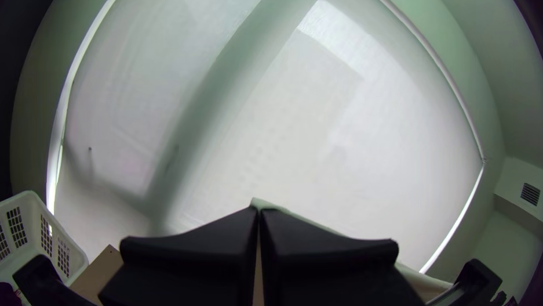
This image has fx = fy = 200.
[request] The spot at pixel (341, 25) and the spot at pixel (407, 154): distance?
A) 1164 mm
B) 286 mm
C) 456 mm
D) 729 mm
[reply] C)
[request] Please report how much more distance separates the camera from the spot at pixel (407, 154) than from the spot at pixel (341, 25).
A) 206 mm
B) 102 mm
[reply] B)
[request] Which is nearer in depth, the spot at pixel (390, 188) or the spot at pixel (129, 90)?
A) the spot at pixel (390, 188)
B) the spot at pixel (129, 90)
[reply] B)
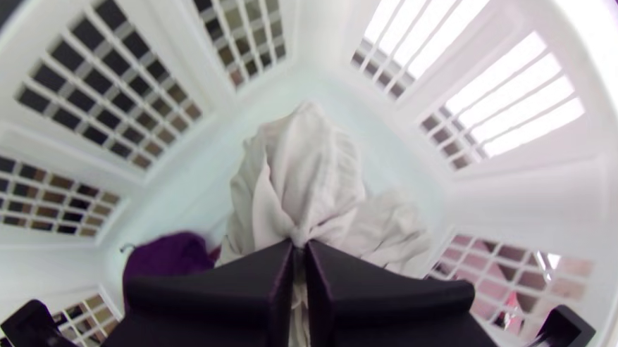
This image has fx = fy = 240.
[request] The spot at pixel (461, 98) and the spot at pixel (433, 80): distance?
A) 12 mm
B) 17 mm
C) 35 mm
D) 24 mm
[reply] C)
[request] Please report how much more distance separates the camera from the spot at pixel (461, 98) than from the spot at pixel (411, 8).
A) 144 mm
B) 68 mm
C) 15 mm
D) 32 mm
[reply] D)
[request] Which is nearer in depth, the spot at pixel (433, 80) or the spot at pixel (224, 167)?
A) the spot at pixel (433, 80)
B) the spot at pixel (224, 167)
[reply] A)
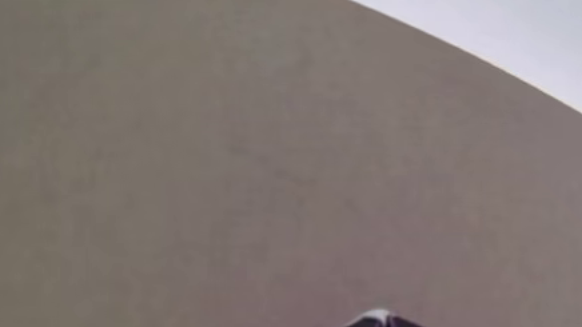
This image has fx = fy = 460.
[request] The spot at pixel (284, 284) and the spot at pixel (557, 194): distance?
A) 140 mm
B) 85 mm
C) 231 mm
[reply] C)
[request] Please report how much more distance separates the camera from the spot at pixel (557, 194) than from the spot at pixel (8, 158).
A) 93 mm
B) 265 mm
C) 449 mm
D) 157 mm
[reply] A)
[request] Which is nearer in depth, the spot at pixel (489, 15) or the spot at pixel (284, 284)?
A) the spot at pixel (489, 15)
B) the spot at pixel (284, 284)
[reply] B)
